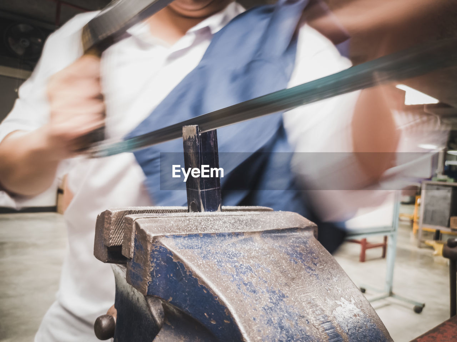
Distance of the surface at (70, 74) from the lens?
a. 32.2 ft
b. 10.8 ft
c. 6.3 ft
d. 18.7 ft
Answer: c
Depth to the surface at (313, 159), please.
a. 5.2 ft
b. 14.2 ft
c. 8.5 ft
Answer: a
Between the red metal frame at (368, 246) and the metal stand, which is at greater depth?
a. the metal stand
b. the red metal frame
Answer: b
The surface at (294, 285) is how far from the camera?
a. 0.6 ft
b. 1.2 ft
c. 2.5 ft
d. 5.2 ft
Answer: c
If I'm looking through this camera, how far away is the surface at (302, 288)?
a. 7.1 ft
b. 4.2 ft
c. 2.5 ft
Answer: c
